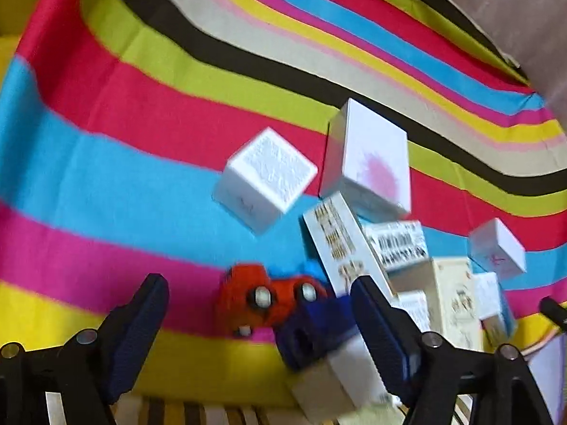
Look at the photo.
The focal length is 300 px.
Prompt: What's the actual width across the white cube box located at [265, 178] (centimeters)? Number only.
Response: 4.2

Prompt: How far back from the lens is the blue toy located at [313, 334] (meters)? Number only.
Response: 0.123

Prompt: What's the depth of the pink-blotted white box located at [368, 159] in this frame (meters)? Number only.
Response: 0.205

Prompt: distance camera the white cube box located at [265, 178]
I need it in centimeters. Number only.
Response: 15.8

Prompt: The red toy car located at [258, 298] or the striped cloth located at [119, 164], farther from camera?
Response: striped cloth

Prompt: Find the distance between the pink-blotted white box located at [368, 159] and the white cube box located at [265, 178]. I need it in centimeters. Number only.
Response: 9.2

